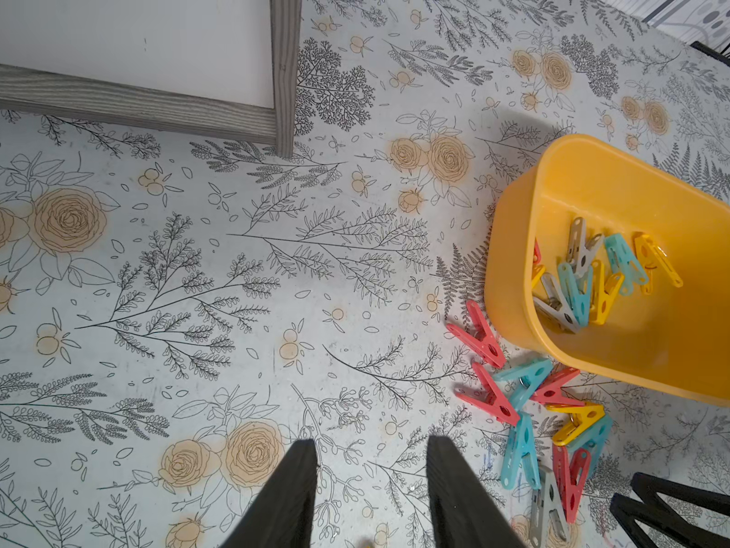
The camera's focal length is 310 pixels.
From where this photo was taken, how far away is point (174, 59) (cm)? around 16.9 centimeters
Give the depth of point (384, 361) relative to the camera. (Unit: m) around 0.233 meters
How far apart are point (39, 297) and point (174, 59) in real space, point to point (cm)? around 15.2 centimeters
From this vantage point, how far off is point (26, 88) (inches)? around 6.8 inches
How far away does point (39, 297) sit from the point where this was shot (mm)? around 181 millimeters
